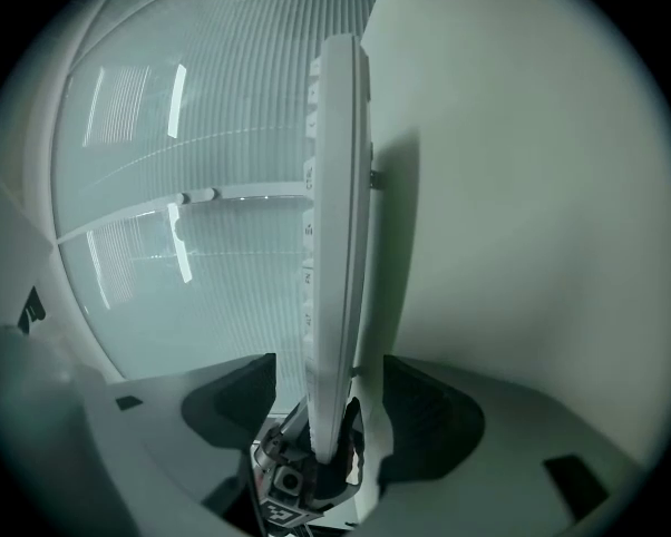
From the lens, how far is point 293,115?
301 mm

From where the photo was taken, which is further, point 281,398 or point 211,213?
point 281,398

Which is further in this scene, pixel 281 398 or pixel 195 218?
pixel 281 398

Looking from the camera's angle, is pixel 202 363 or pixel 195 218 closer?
pixel 195 218

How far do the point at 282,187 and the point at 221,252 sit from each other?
0.248 metres

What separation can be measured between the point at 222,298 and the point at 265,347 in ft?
0.738

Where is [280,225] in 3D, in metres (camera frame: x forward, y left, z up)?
(0.408, 0.139, 0.109)

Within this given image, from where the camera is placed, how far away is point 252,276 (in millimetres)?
450

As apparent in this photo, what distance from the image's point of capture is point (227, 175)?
0.343 meters

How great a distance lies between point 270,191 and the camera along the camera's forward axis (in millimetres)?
369

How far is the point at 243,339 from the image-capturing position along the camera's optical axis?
516mm

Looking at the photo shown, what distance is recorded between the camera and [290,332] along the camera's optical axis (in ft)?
1.716

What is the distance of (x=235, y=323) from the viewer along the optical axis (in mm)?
495

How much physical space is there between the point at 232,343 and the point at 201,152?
0.606 m

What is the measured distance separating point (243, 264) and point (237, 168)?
0.824ft

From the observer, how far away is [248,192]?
36.5 centimetres

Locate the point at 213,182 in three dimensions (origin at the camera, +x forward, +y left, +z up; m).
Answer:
(0.344, 0.308, 0.219)

